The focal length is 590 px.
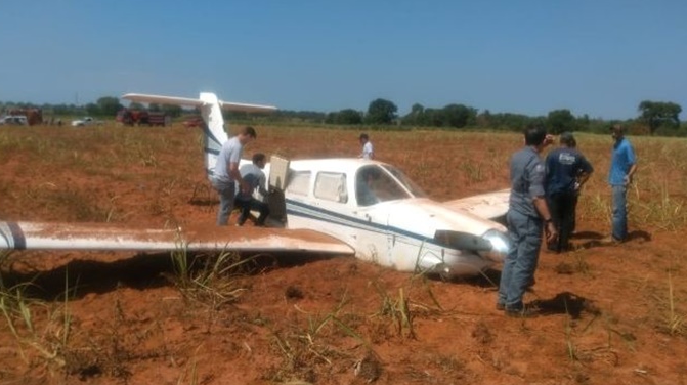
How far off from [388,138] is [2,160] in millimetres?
29844

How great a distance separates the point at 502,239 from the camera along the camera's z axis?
678 cm

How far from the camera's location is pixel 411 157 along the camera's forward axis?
86.4 feet

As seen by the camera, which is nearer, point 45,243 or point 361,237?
point 45,243

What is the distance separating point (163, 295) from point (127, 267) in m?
1.50

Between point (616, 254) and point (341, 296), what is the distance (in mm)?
5082

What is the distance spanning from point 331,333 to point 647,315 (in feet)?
11.8

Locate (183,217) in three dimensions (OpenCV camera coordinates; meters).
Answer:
(-3.15, 0.50, 11.65)

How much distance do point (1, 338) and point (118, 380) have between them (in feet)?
5.06

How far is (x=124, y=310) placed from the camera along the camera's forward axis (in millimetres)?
6157

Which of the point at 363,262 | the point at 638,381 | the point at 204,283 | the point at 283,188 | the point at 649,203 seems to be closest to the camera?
the point at 638,381

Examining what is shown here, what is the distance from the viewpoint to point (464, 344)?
5558 mm

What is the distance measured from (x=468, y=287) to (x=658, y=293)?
2.46 metres

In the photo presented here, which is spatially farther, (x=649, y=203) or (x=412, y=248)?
(x=649, y=203)

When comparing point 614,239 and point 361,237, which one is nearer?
point 361,237

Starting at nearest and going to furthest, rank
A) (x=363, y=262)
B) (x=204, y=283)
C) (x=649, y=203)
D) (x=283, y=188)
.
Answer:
(x=204, y=283)
(x=363, y=262)
(x=283, y=188)
(x=649, y=203)

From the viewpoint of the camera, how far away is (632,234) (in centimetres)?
1076

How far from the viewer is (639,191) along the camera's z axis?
623 inches

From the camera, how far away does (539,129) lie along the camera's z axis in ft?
20.5

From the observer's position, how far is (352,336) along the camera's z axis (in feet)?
17.6

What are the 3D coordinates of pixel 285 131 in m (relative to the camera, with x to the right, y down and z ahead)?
(-4.83, -5.04, 48.83)

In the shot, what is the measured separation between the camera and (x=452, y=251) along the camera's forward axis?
6889 millimetres

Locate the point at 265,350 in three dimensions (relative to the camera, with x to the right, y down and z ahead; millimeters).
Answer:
(-683, 1388, 5183)
